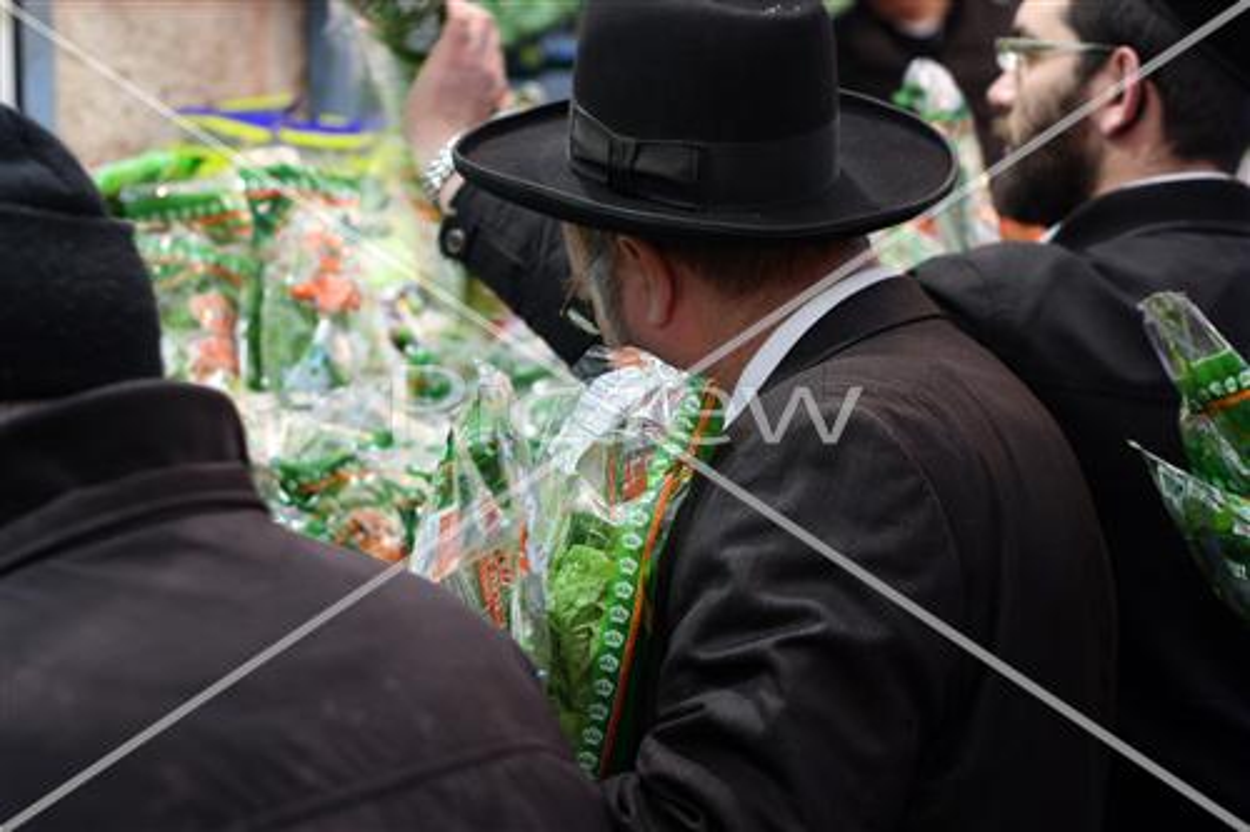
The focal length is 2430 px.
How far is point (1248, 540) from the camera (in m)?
1.933
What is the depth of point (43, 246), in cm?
149.5
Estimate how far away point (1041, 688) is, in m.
1.818
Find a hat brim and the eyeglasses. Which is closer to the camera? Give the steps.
Hat brim: at (846, 208), depth ≈ 192.2 cm
Eyeglasses: at (1038, 48), depth ≈ 237.0 cm
Comparison: 192.2 < 237.0
Closer: hat brim
